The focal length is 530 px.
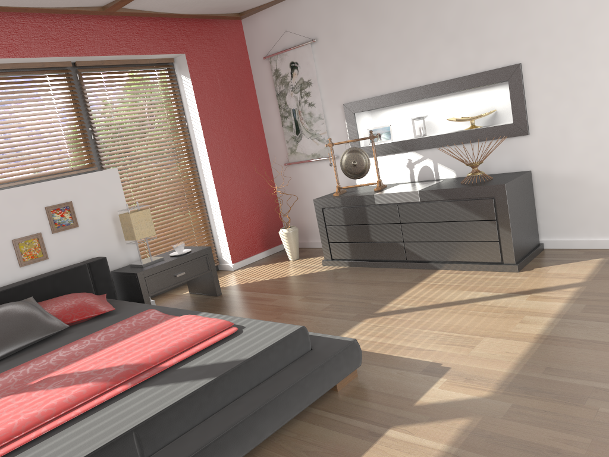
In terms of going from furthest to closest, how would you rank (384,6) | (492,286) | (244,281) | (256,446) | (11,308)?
(244,281) → (384,6) → (492,286) → (11,308) → (256,446)

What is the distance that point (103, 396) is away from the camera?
6.82 ft

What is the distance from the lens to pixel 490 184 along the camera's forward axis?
3.59 metres

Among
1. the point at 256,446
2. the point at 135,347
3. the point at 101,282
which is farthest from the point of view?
the point at 101,282

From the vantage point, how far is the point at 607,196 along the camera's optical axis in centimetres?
361

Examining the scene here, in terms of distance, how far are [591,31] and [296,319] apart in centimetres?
268

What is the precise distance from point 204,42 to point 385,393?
3914mm

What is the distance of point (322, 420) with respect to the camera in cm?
222

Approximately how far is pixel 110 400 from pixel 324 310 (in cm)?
174

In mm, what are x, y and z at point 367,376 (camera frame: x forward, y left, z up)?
(2520, -300, -709)

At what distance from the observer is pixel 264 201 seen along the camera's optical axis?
18.3ft

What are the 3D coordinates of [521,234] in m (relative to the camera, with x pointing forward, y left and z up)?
(3.67, -1.51, -0.04)

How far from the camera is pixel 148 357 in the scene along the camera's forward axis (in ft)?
7.62

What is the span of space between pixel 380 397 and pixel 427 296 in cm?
127

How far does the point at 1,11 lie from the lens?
354 cm

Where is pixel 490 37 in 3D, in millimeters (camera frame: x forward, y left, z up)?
(3838, -1357, 1387)

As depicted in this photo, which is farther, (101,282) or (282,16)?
(282,16)

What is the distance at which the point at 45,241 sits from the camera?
151 inches

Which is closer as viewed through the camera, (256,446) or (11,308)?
(256,446)

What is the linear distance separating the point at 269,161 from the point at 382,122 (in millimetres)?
1348

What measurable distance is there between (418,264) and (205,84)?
2.65m

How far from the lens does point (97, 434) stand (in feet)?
6.01

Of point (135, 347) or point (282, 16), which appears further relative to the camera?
point (282, 16)
